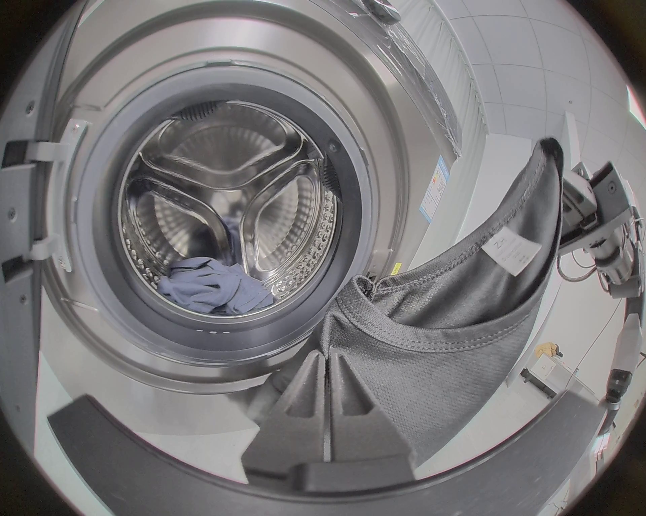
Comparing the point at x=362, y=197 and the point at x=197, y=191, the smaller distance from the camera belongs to the point at x=362, y=197.
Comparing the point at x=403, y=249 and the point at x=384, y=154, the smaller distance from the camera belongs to the point at x=384, y=154.
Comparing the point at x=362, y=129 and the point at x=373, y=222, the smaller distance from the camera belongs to the point at x=362, y=129.
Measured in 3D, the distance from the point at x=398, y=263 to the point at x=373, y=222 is 107 millimetres.
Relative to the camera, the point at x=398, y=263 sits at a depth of 288 millimetres.
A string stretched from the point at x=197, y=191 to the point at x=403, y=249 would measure 432 millimetres.
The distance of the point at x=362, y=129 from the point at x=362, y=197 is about 78 millimetres.
